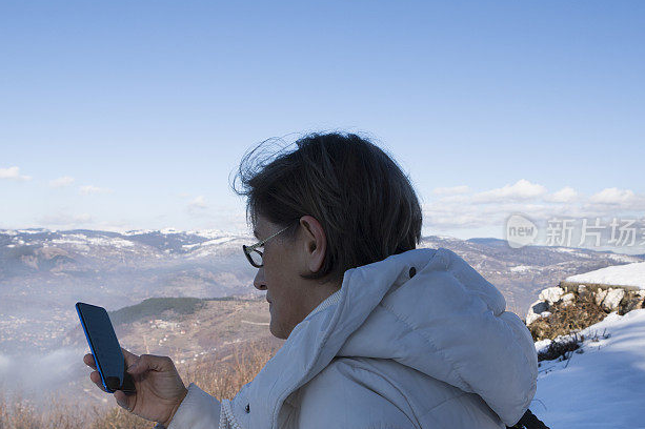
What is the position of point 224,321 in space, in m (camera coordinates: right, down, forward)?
(-3.90, 4.26, 18.53)

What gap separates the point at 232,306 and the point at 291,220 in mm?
22955

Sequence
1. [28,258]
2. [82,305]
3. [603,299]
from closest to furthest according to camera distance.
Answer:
[82,305] < [603,299] < [28,258]

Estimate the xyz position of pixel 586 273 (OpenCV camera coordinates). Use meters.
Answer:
(8.29, 1.87, 14.76)

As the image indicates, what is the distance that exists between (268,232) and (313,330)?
0.47 meters

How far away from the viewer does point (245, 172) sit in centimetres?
141

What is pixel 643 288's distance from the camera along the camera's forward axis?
11177mm

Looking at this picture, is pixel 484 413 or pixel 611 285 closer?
pixel 484 413

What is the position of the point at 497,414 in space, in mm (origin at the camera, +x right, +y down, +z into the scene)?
(384, 442, 1023)

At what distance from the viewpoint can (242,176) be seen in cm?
143

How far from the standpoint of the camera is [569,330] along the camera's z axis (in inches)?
441

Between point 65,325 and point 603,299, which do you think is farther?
point 65,325

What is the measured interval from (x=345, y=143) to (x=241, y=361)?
236 inches

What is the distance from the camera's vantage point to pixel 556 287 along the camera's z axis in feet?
46.1

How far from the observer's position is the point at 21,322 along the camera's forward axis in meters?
50.0

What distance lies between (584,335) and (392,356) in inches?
407

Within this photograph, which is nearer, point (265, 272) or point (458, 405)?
point (458, 405)

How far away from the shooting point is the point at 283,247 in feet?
4.09

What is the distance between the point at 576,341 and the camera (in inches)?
353

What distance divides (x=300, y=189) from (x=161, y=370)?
89 cm

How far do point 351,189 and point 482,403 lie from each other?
0.57 meters

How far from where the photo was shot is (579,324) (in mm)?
11514

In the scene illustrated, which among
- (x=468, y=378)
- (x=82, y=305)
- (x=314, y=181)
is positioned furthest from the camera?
(x=82, y=305)
